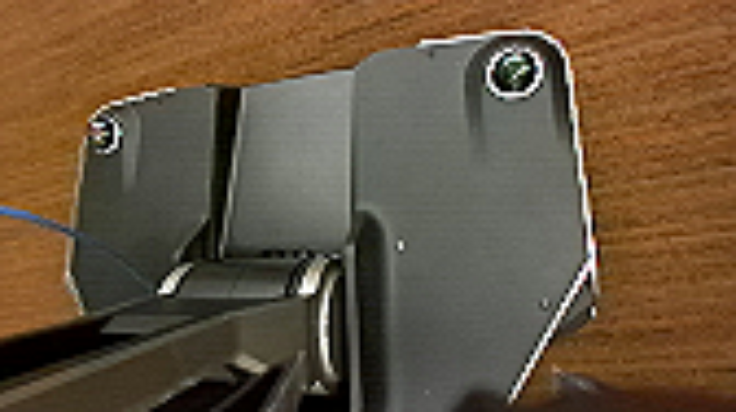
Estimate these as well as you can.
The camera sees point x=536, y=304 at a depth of 38 centimetres.
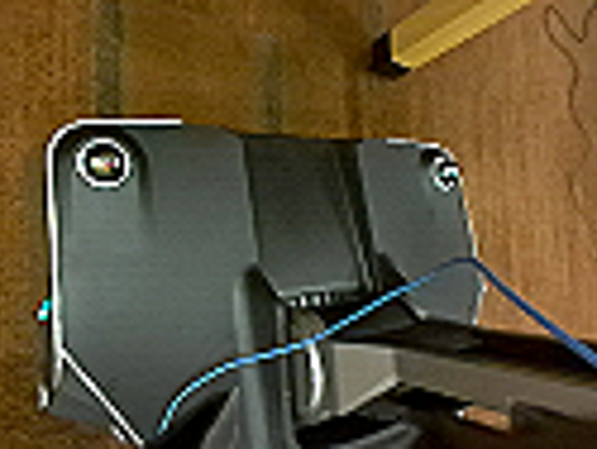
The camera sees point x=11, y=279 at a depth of 66 centimetres.
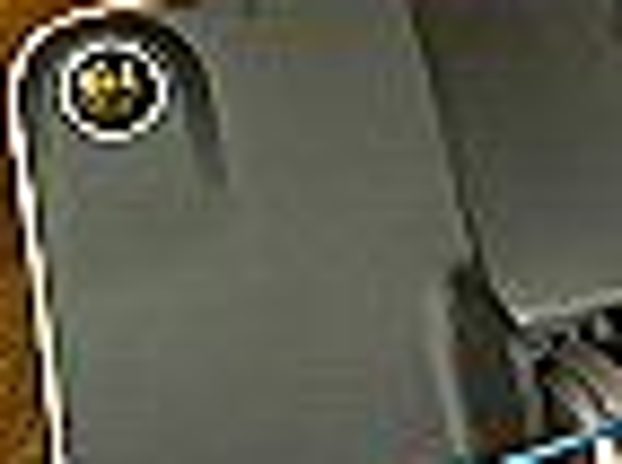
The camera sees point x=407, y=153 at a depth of 44 centimetres.
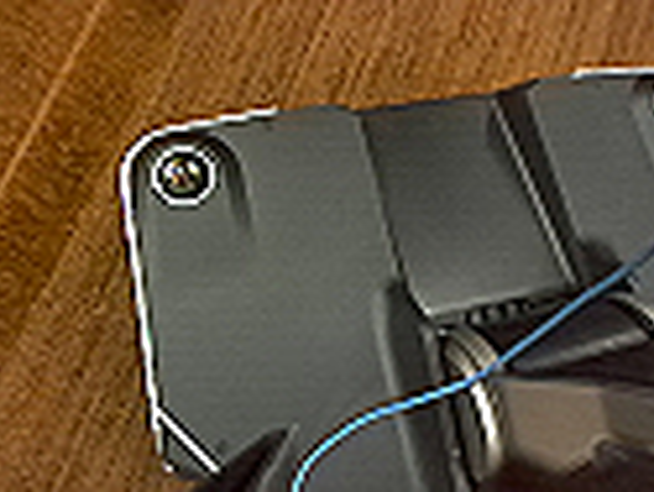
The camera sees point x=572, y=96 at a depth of 50 centimetres.
